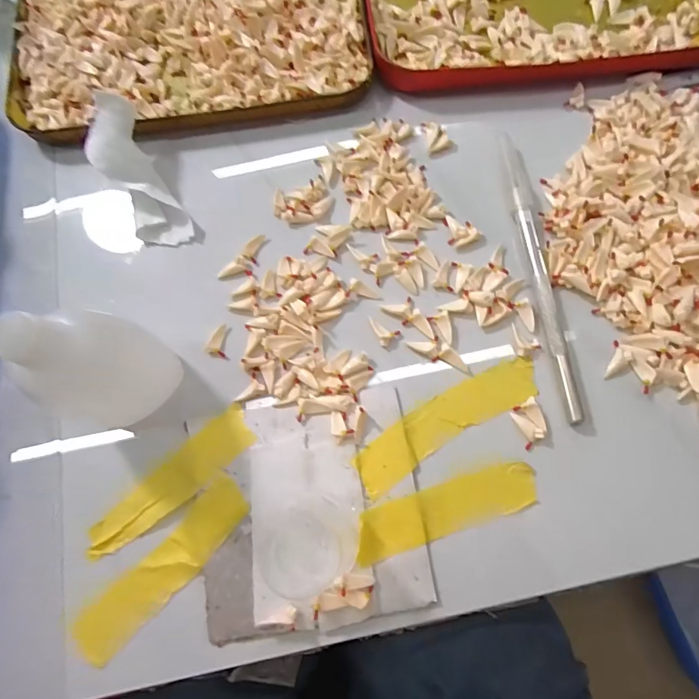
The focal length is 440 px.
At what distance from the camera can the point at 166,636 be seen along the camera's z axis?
0.593ft

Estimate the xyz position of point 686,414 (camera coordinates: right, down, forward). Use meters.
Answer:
(0.149, 0.029, 0.194)

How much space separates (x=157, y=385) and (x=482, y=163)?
198 mm

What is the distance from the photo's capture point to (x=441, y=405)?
20.2 centimetres

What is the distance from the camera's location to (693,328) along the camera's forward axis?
0.647 ft

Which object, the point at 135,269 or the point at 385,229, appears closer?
the point at 385,229

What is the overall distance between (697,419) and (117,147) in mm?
296

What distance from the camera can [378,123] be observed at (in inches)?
9.54

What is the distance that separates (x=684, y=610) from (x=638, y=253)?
887 mm

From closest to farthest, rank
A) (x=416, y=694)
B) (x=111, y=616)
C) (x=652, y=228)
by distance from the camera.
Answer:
(x=111, y=616) → (x=652, y=228) → (x=416, y=694)

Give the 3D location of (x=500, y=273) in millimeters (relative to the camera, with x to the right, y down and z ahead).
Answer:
(73, -37, 212)

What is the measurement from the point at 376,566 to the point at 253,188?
22.4 cm

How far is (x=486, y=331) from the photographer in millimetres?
210

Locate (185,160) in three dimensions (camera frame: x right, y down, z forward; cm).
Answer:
(-9.1, -10.6, 24.7)

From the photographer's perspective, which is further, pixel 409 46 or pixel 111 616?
pixel 409 46

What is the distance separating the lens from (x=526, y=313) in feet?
0.68

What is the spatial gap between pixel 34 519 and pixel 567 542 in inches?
8.97

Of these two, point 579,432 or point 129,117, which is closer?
point 579,432

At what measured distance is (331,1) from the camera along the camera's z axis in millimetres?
258

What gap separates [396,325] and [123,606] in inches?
6.53

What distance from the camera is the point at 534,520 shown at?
0.18 meters

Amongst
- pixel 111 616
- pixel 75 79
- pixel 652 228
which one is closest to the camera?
pixel 111 616

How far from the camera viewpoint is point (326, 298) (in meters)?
0.21
